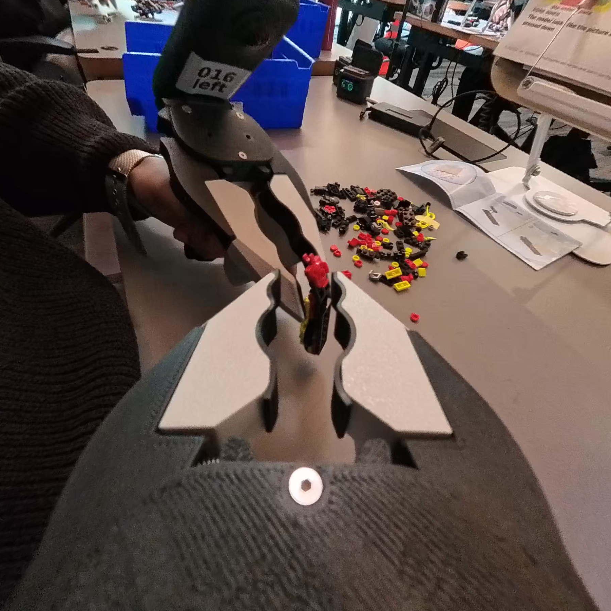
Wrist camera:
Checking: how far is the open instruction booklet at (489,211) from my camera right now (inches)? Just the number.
15.5

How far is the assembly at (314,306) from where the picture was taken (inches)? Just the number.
6.6

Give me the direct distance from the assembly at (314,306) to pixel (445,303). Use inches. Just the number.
7.3

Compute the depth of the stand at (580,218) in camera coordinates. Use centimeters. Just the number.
40.2

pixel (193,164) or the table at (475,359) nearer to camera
pixel (193,164)

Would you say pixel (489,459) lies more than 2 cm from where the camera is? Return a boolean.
True

